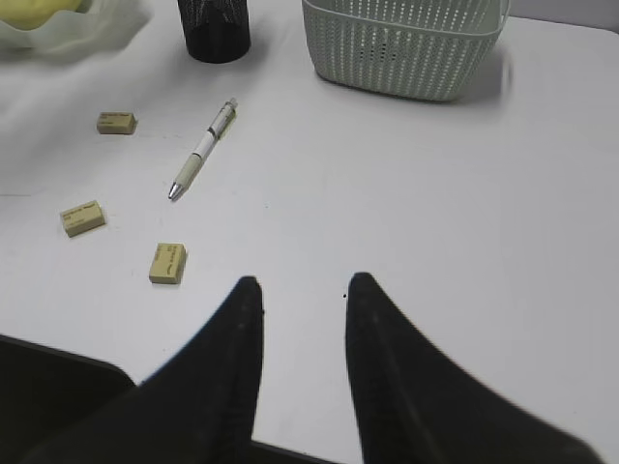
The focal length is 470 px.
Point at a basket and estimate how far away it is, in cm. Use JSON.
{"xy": [406, 43], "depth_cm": 44.8}
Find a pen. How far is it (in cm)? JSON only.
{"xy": [202, 148], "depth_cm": 44.8}
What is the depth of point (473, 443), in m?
0.06
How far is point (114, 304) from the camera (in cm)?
35.4
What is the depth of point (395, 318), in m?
0.10
